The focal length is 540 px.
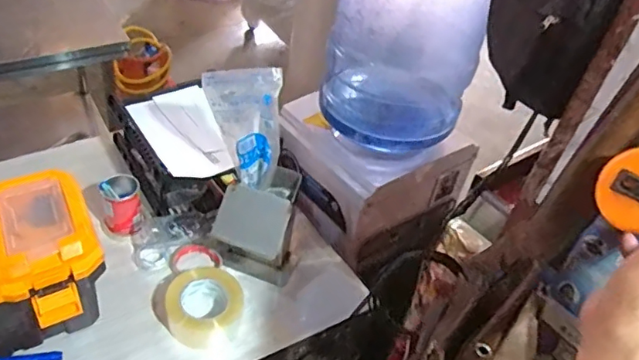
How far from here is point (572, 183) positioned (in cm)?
51.1

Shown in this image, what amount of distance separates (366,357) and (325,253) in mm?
236

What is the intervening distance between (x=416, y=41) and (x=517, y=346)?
0.48 meters

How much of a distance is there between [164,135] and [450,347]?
2.270ft

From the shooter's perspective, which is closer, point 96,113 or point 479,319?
point 479,319

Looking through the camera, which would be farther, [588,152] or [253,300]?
[253,300]

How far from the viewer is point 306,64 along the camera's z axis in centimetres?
239.9

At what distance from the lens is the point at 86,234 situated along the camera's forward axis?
705mm

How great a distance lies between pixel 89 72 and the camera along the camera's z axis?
100.92 inches

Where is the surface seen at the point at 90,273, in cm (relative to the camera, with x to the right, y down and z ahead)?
(-32.2, 13.3, 71.3)

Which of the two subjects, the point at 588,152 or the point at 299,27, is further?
the point at 299,27

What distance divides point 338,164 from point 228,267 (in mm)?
311

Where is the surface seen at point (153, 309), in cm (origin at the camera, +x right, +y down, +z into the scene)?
(-27.8, 21.7, 86.5)

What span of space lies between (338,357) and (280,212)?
1.181 ft

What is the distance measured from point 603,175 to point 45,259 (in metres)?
0.63

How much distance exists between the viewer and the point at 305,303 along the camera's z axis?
0.93m

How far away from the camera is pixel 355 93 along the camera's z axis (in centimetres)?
104.2

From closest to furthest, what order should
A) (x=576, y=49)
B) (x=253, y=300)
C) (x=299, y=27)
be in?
1. (x=576, y=49)
2. (x=253, y=300)
3. (x=299, y=27)

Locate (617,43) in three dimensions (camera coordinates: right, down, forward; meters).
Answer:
(0.266, -0.125, 0.541)

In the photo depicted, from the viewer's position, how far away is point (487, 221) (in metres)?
0.82

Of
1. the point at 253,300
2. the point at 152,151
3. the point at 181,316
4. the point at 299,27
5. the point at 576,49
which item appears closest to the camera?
the point at 576,49

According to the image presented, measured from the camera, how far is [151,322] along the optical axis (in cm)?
84.7

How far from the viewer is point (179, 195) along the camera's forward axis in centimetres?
101.6
